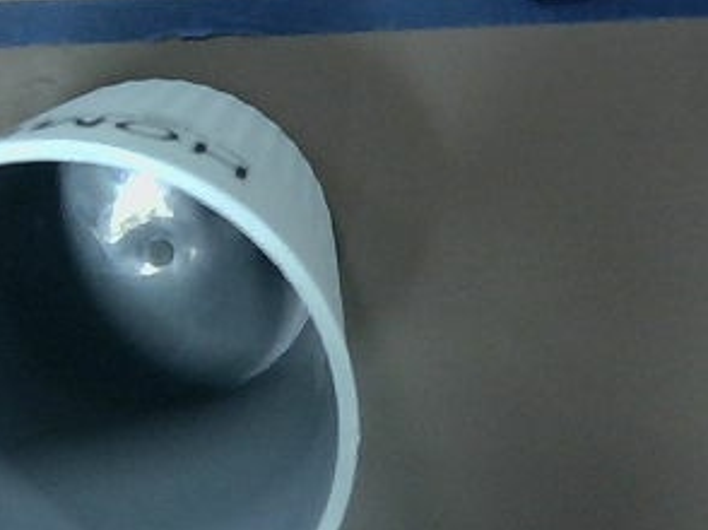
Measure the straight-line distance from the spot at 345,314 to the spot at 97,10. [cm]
approx 8.7 cm

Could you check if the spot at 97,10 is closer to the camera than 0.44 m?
Yep

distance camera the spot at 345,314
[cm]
Roughly 25.6 cm from the viewpoint.

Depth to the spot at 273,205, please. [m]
The camera is 0.172 m from the spot at 273,205.

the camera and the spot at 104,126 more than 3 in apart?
Yep

